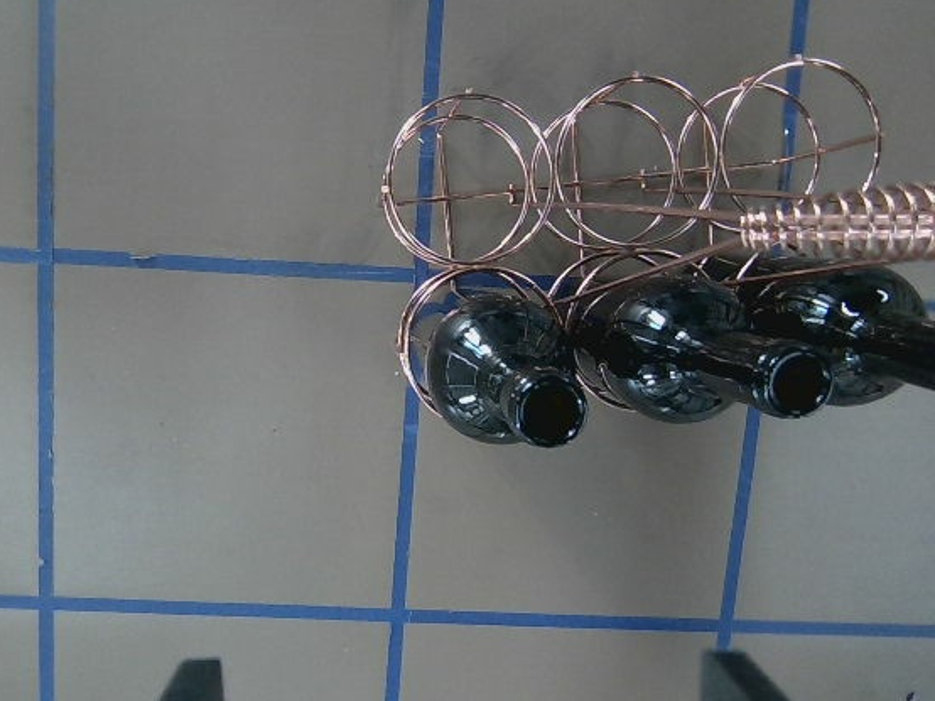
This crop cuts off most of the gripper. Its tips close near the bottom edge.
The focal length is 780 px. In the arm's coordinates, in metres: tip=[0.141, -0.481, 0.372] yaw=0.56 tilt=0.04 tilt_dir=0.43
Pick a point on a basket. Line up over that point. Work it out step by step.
Basket: at (471, 164)
Where the gripper would land: (399, 415)
Gap right in the image: about 0.050 m
Gap up in the image: about 0.164 m
Image right, in the arm's axes = (cos(yaw), sin(yaw)) = (cos(0.56), sin(0.56)) = (0.847, 0.531)
Image up, in the arm's axes = (-sin(yaw), cos(yaw)) = (-0.531, 0.847)
Move = gap right * image right + gap up * image up = 0.050 * (0.847, 0.531) + 0.164 * (-0.531, 0.847) = (-0.045, 0.165) m
Target = tip + move = (0.141, -0.481) + (-0.045, 0.165) = (0.096, -0.316) m
Length of the move = sqrt((-0.045)^2 + 0.165^2) = 0.171 m
Lined up to begin with (within 0.02 m)? 0.171 >= 0.02, so no
